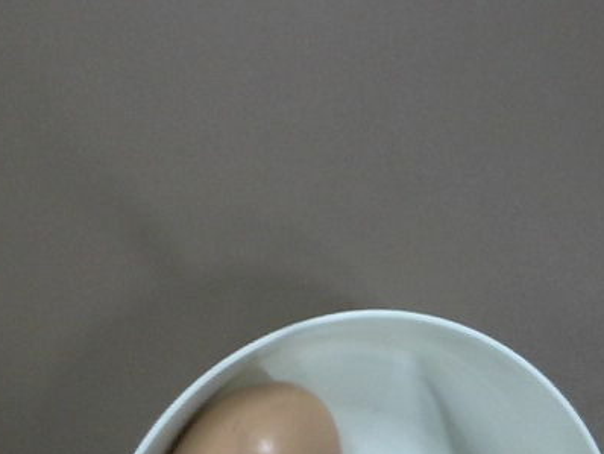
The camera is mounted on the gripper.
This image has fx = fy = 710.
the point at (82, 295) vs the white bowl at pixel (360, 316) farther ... The point at (82, 295)
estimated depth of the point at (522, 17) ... 21.3 cm
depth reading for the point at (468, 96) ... 21.1 cm
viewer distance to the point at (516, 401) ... 17.3 cm
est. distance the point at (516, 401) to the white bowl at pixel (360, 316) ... 4.9 cm
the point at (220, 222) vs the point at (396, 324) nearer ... The point at (396, 324)
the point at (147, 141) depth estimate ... 20.1 cm
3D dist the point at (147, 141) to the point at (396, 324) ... 8.8 cm
